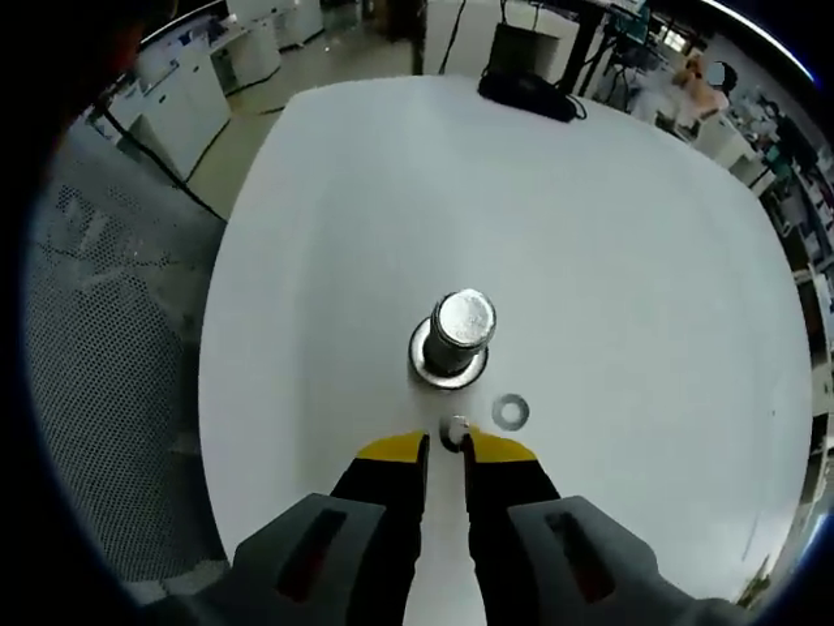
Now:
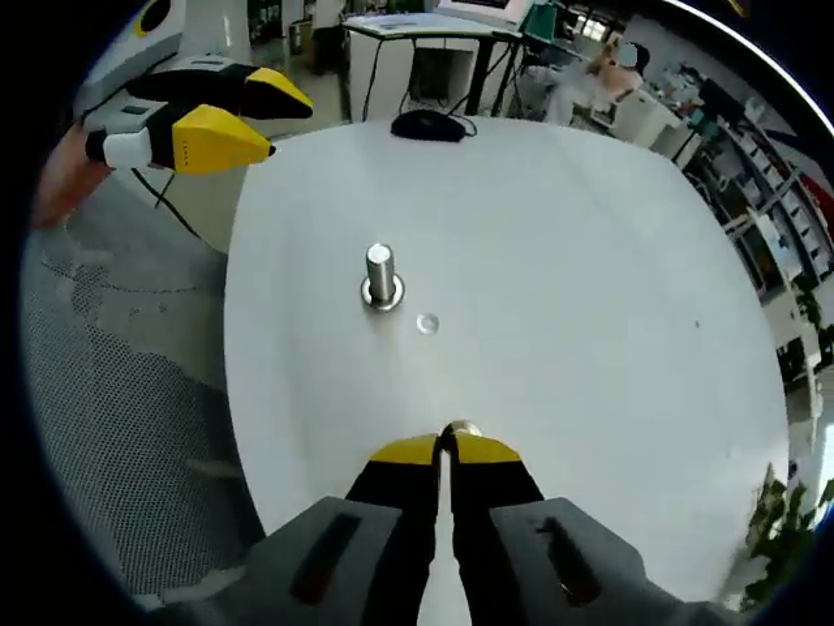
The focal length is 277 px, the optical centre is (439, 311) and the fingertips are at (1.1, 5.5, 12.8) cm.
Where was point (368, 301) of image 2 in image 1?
[417, 363]
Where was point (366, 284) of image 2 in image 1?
[421, 339]
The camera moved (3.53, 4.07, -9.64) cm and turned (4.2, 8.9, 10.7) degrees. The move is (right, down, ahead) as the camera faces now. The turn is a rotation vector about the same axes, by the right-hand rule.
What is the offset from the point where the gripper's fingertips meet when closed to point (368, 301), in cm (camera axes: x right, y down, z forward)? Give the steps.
Match in image 1: (417, 363)
Lens distortion: small
Without the rotation = (417, 363) rotated by (-4.2, -8.9, -10.7) degrees = (385, 393)
Disparity in y = 393 - 301 = 92 px
Pixels from centre = 393 - 311 = 82 px
Depth = (focal length * move down - pixels from centre * move ahead) / disparity = (277 * 4.07 - 82 * (-9.64)) / 92 = (1127.39 - (-790.48)) / 92 = 1917.87 / 92 = 20.8 cm
Right of the camera ~ -5.5 cm
Down from the camera ~ -0.7 cm
From the fingertips = (right, down, depth) - fingertips = (-5.5, -0.7, 20.8) - (1.1, 5.5, 12.8) = (-6.6, -6.2, 8.0) cm
Would closing now pinch that exact spot? no
